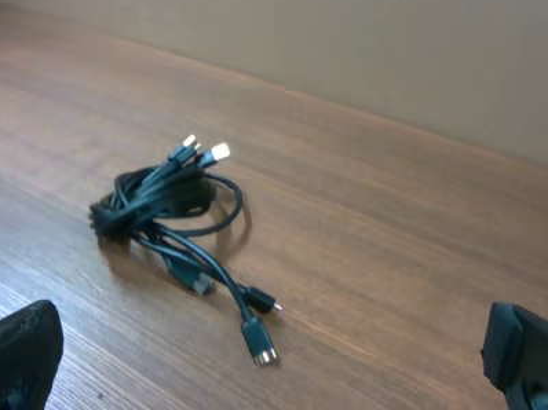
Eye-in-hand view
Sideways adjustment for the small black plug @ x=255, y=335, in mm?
Probably 17 mm left.
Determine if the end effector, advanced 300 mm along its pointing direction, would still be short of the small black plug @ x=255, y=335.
No
